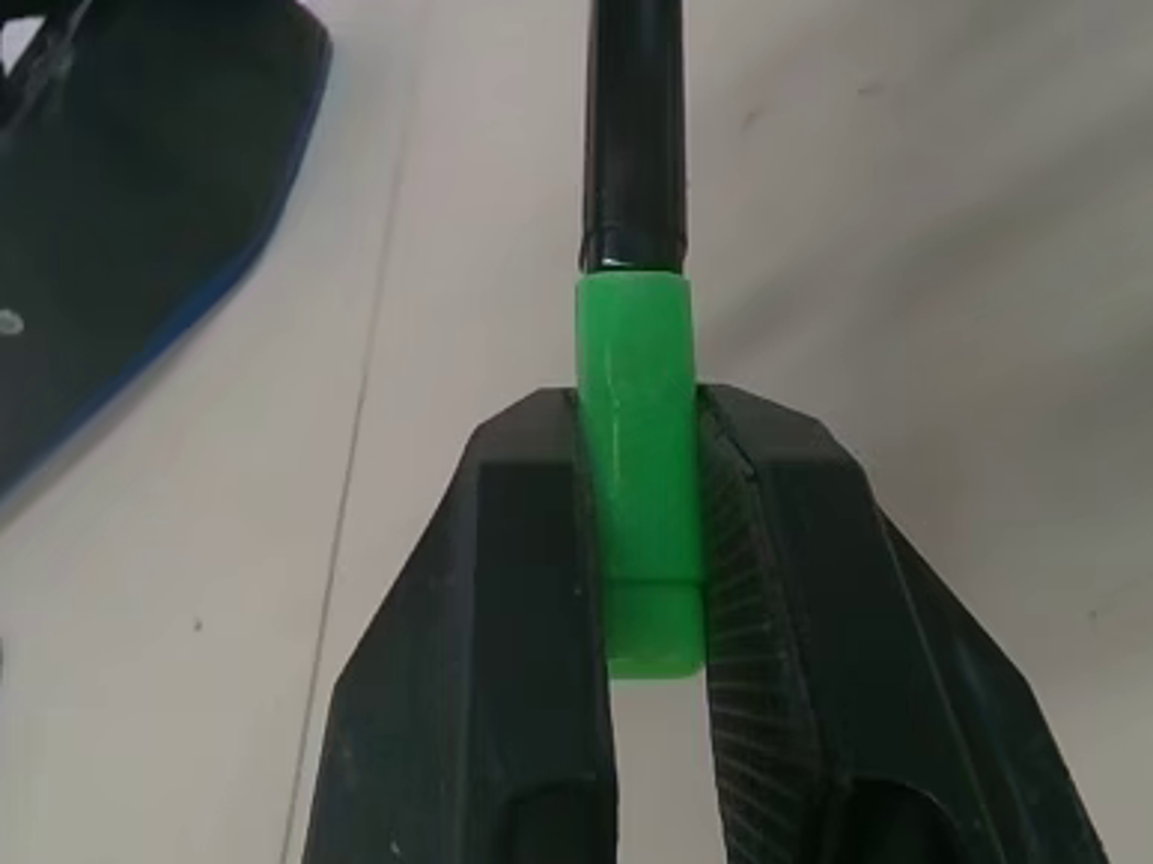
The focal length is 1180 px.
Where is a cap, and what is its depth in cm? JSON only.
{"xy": [633, 460], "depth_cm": 9.0}
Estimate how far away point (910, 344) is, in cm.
19.0
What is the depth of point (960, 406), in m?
0.18
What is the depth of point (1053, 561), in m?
0.15
